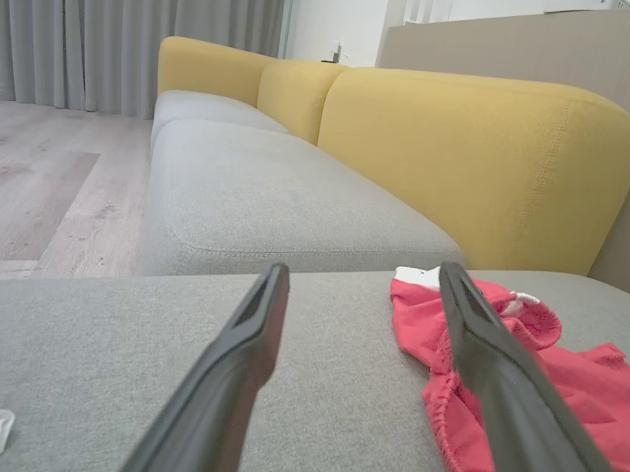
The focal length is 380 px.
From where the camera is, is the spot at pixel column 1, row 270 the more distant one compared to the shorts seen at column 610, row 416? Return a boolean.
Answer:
true
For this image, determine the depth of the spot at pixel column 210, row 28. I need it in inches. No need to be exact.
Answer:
Close to 126 inches.
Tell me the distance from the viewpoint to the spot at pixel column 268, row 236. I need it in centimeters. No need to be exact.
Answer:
Estimated at 58 centimeters.
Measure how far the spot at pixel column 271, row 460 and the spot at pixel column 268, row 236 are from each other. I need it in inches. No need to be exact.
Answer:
It comes to 16 inches.
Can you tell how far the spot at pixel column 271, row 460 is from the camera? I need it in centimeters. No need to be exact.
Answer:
20 centimeters, roughly.
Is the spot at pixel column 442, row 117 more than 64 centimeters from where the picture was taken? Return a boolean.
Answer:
true
